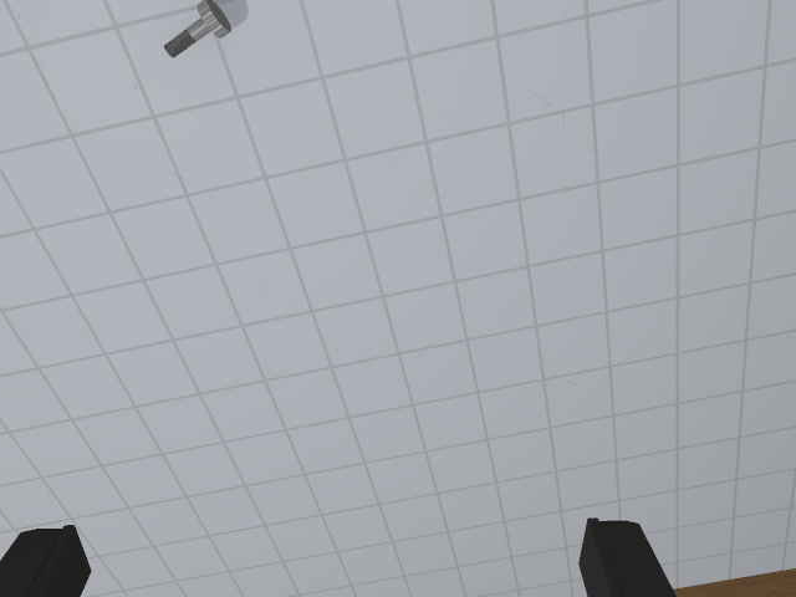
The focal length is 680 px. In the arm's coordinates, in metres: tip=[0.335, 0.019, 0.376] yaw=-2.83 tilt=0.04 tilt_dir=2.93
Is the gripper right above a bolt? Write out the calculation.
Bolt: at (200, 27)
Where the gripper would land: (358, 61)
Gap right in the picture ≈ -0.081 m
Gap up in the picture ≈ 0.021 m
Picture right, in the arm's axes = (cos(yaw), sin(yaw)) = (cos(-2.83), sin(-2.83)) = (-0.952, -0.307)
Picture up, in the arm's axes = (-sin(yaw), cos(yaw)) = (0.307, -0.952)
Move = gap right * picture right + gap up * picture up = -0.081 * (-0.952, -0.307) + 0.021 * (0.307, -0.952) = (0.084, 0.005) m
Target = tip + move = (0.335, 0.019) + (0.084, 0.005) = (0.419, 0.024) m
Distance to move = sqrt(0.084^2 + 0.005^2) = 0.084 m
Lined up (within 0.02 m)? 0.084 >= 0.02, so no
